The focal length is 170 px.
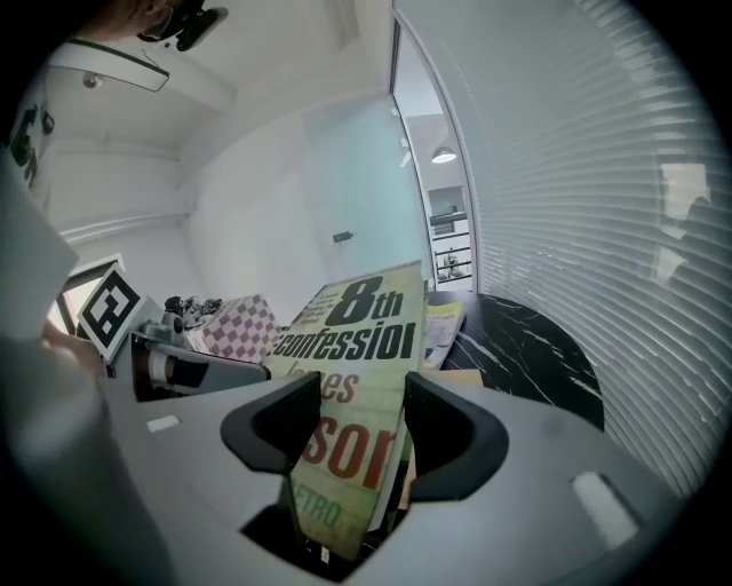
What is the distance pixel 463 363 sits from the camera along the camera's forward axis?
330mm

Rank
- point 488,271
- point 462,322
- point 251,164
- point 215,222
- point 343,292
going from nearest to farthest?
point 343,292 → point 462,322 → point 488,271 → point 251,164 → point 215,222

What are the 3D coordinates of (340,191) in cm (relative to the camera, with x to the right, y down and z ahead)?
(-24.1, -92.3, 152.4)

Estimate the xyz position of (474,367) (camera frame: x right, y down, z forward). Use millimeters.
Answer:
(230, 170, 309)

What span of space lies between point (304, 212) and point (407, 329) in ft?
5.899

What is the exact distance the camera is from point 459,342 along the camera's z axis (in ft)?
1.278

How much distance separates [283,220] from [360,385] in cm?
192.5

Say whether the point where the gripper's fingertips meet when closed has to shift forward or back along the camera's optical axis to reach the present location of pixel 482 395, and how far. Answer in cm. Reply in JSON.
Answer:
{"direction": "back", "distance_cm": 4.4}

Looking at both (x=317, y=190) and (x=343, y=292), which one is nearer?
(x=343, y=292)

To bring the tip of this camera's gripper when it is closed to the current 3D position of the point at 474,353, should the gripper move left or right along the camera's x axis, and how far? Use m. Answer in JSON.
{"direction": "right", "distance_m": 0.258}

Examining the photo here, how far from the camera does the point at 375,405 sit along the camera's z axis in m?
0.095

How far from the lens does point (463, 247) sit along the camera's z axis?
1979 millimetres

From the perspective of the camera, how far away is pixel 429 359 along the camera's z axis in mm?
348

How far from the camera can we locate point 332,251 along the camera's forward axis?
172.2cm

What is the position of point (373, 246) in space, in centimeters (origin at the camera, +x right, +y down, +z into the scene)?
(8.1, -40.8, 168.7)

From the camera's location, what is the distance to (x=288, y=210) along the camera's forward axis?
1606 millimetres

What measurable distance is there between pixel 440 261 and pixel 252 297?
6.990 ft

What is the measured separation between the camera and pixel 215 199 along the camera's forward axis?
1592mm

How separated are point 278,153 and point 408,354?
7.091ft

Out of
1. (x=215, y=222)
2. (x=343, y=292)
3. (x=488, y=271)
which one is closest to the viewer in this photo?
(x=343, y=292)

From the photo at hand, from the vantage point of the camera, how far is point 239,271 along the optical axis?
1.871 meters

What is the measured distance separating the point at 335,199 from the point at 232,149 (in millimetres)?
1517

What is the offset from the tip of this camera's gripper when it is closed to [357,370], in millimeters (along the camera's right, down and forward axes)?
(1, 5, 7)

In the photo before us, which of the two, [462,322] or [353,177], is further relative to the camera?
[353,177]

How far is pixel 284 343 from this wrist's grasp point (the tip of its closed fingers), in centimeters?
10.9

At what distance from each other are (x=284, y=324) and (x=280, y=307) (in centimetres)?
25.5

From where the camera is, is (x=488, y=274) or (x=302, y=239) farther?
(x=302, y=239)
